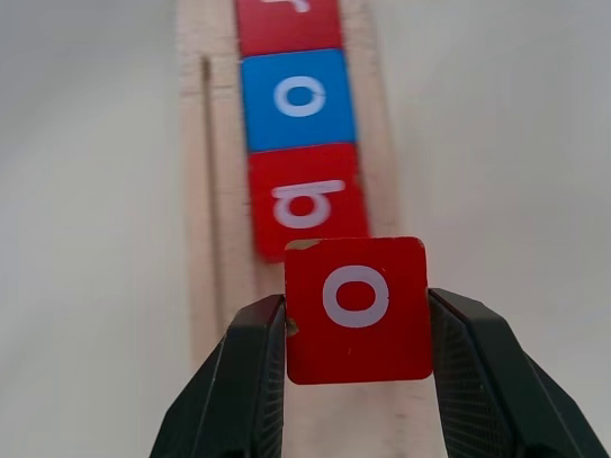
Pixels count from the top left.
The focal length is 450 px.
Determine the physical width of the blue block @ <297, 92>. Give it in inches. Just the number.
1.2

